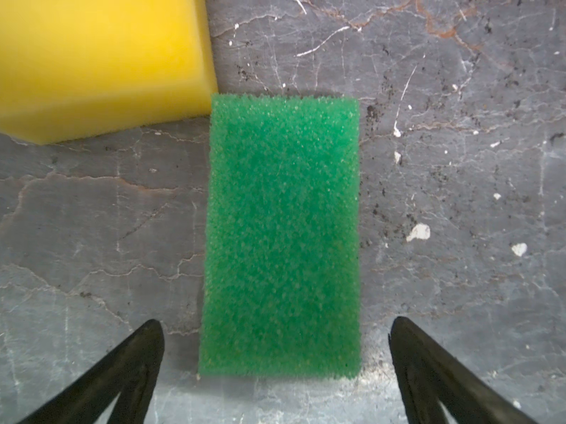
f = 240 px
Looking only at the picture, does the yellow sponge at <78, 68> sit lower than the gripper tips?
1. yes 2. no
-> 2.
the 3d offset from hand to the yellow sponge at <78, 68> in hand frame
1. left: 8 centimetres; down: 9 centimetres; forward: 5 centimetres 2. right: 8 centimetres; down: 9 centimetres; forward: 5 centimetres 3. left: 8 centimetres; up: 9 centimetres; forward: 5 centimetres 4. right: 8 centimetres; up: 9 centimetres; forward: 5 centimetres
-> 3.
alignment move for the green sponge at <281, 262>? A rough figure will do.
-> Right: 0 centimetres; up: 2 centimetres
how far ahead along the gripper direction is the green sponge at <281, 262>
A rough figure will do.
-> 2 centimetres
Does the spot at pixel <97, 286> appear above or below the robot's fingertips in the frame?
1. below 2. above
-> 2.
